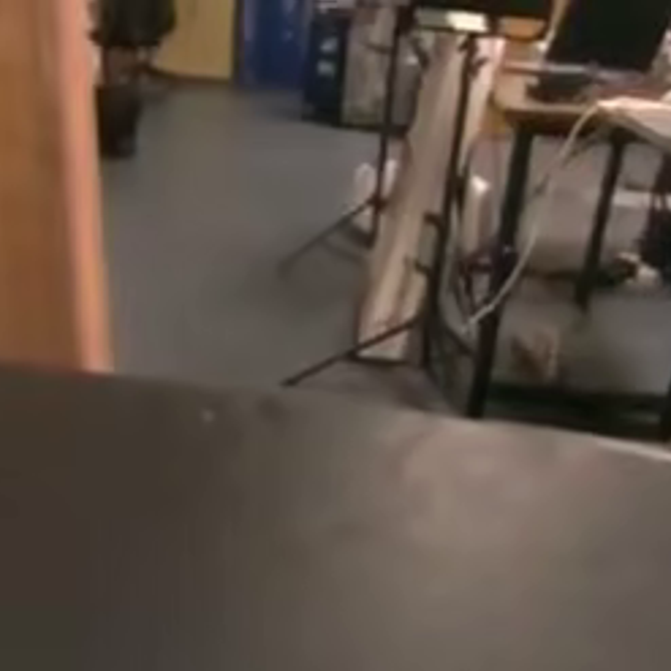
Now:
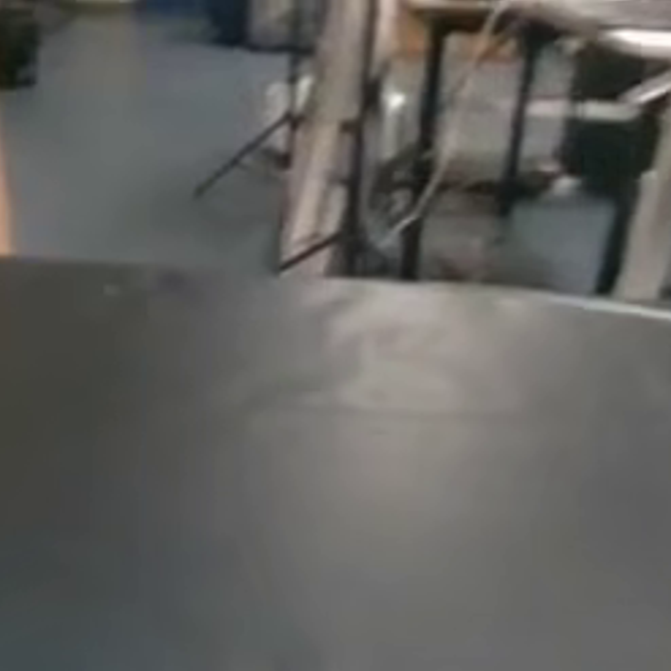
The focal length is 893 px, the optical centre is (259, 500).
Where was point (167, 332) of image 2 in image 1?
[261, 460]
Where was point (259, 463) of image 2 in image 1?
[339, 594]
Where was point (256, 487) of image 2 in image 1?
[336, 617]
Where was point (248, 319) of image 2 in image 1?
[333, 451]
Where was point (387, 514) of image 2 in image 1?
[448, 651]
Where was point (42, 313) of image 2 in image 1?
[152, 434]
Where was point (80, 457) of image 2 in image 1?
[185, 577]
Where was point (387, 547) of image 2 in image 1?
out of view
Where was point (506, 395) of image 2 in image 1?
[560, 543]
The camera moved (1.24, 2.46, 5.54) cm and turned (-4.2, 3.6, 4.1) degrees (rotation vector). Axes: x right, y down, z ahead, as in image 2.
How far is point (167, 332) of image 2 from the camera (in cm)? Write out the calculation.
In image 1: (261, 460)
Lens distortion: small
With the camera's turn undone = (261, 460) rotated by (4.2, -3.6, -4.1) degrees = (199, 396)
Parallax in y = 396 - 332 = 64 px
Pixels from centre = 396 - 500 = -104 px
Depth = (focal length * move down - pixels from centre * move ahead) / parallax = (893 * 2.46 - (-104) * 5.54) / 64 = (2196.78 - (-576.16)) / 64 = 2772.94 / 64 = 43.3 cm
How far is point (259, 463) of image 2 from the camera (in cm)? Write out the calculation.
In image 1: (339, 594)
Lens distortion: small
With the camera's turn undone = (339, 594) rotated by (4.2, -3.6, -4.1) degrees = (287, 524)
Parallax in y = 524 - 463 = 61 px
Pixels from centre = 524 - 500 = 24 px
Depth = (focal length * move down - pixels from centre * move ahead) / parallax = (893 * 2.46 - 24 * 5.54) / 61 = (2196.78 - 132.96) / 61 = 2063.82 / 61 = 33.8 cm
